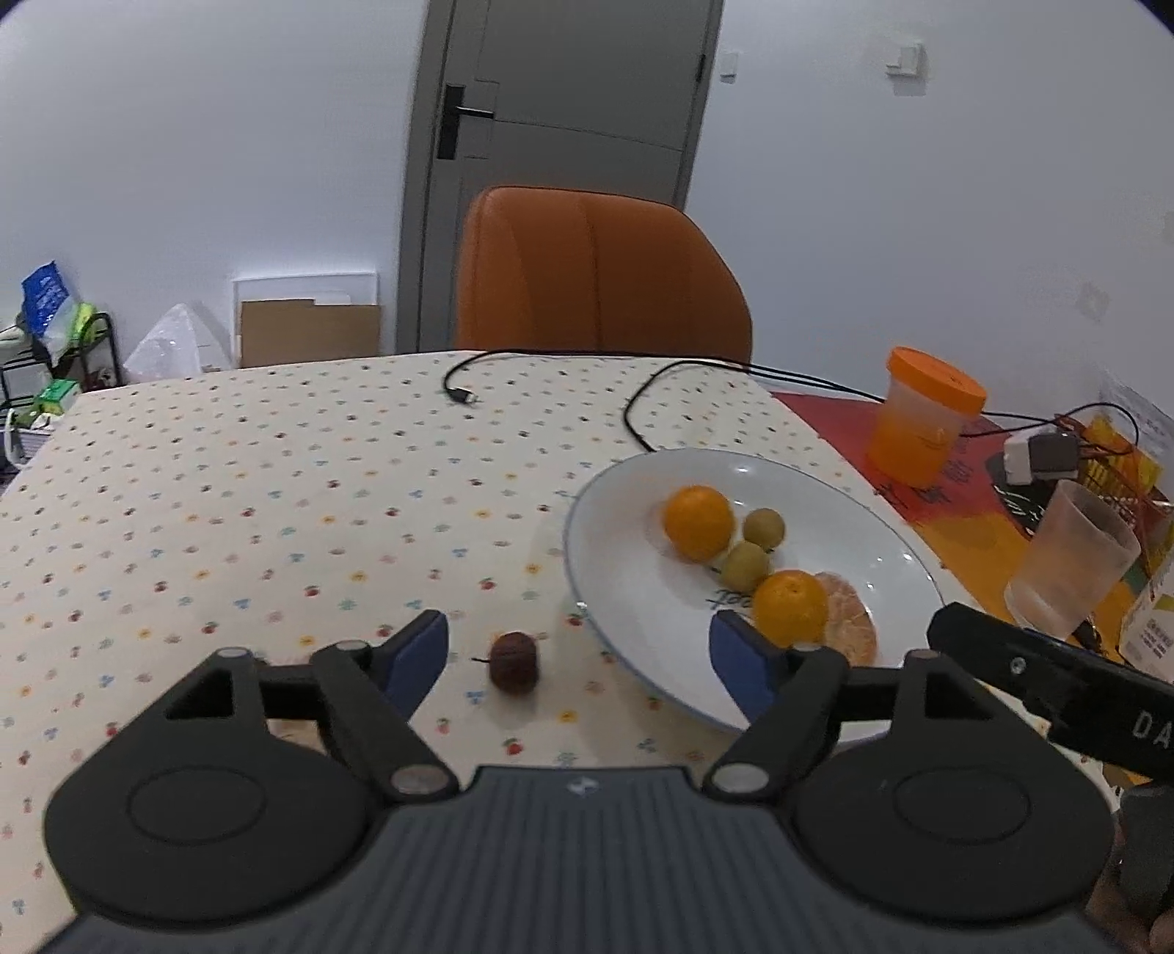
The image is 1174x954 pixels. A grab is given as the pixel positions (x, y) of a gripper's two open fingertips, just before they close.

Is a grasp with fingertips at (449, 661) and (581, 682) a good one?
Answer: No

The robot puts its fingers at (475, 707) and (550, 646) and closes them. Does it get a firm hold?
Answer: No

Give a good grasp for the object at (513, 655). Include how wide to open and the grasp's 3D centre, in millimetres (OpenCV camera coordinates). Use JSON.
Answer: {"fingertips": [[508, 731], [516, 622]], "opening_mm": 57, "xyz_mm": [-29, 75, 217]}

